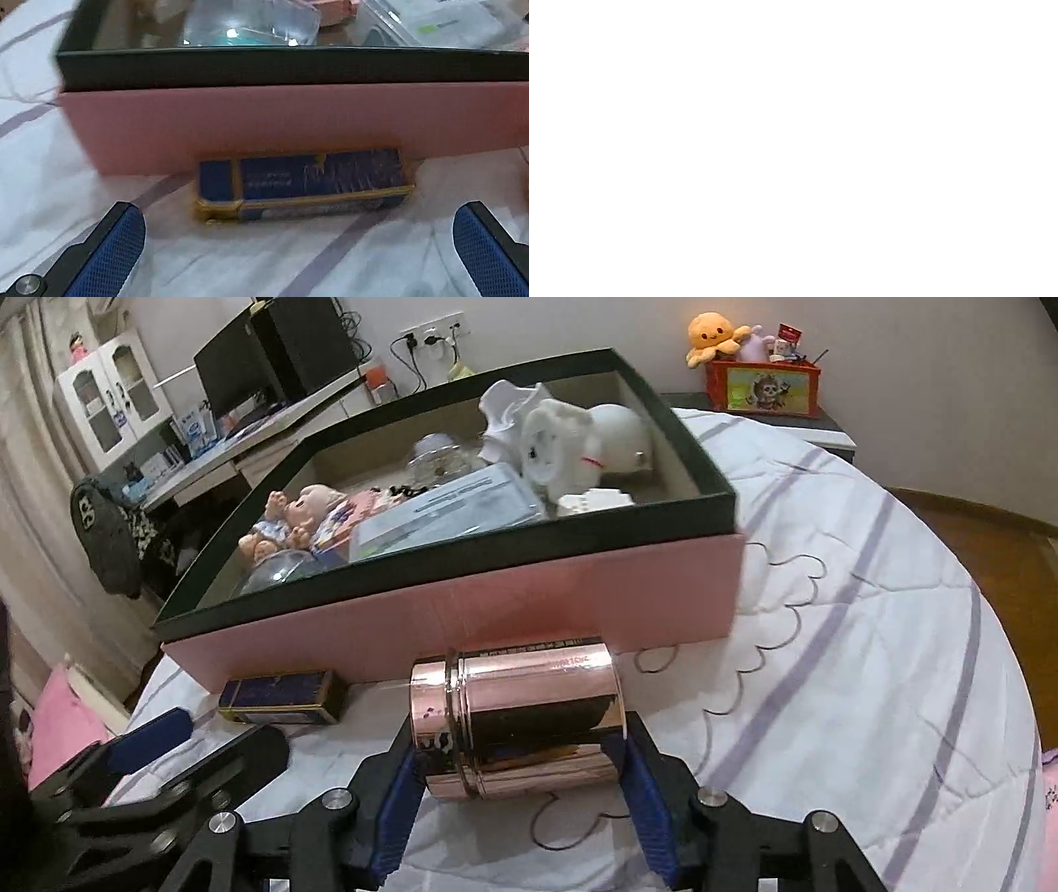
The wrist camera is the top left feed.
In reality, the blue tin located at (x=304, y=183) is 2.0 cm wide.
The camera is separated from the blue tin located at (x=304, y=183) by 12.6 cm.
